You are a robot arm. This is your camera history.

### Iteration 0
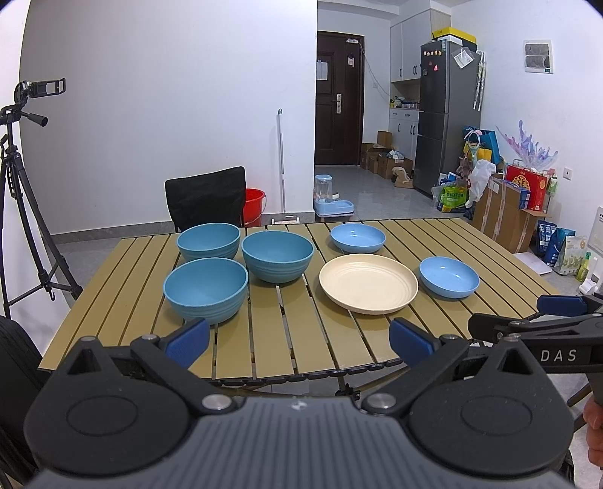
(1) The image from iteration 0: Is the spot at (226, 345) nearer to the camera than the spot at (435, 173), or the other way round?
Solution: the spot at (226, 345)
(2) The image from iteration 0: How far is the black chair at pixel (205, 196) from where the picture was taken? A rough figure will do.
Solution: 4 ft

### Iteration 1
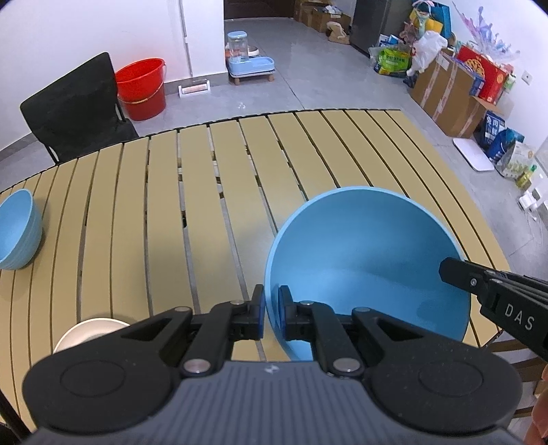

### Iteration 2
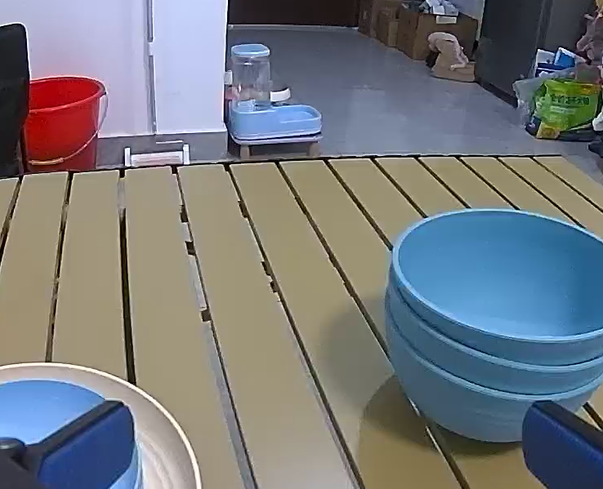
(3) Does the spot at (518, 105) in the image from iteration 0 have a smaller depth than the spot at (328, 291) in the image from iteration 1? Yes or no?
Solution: no
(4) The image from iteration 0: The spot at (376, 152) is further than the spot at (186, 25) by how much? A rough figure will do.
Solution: 8 ft
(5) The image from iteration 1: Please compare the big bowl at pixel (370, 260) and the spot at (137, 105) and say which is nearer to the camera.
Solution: the big bowl at pixel (370, 260)
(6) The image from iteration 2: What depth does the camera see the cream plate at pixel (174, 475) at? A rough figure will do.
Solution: 1 ft
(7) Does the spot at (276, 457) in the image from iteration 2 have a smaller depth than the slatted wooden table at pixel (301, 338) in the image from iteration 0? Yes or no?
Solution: yes
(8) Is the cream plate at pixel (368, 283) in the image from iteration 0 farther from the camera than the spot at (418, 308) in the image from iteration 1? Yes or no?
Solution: yes
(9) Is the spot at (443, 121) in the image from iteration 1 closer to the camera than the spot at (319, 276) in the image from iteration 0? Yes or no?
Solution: no
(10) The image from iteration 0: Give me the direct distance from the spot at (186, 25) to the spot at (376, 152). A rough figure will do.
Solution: 10 ft
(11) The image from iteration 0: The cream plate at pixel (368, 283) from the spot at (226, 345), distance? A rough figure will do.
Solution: 1 ft
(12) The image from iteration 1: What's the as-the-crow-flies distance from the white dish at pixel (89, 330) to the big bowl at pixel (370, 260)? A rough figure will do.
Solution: 1 ft
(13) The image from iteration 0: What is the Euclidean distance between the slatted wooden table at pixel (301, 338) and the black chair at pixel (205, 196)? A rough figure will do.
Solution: 3 ft
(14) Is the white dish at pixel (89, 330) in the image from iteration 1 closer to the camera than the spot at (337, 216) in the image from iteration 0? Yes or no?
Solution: yes
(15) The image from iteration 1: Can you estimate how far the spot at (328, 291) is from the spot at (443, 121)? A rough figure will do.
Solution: 6 ft
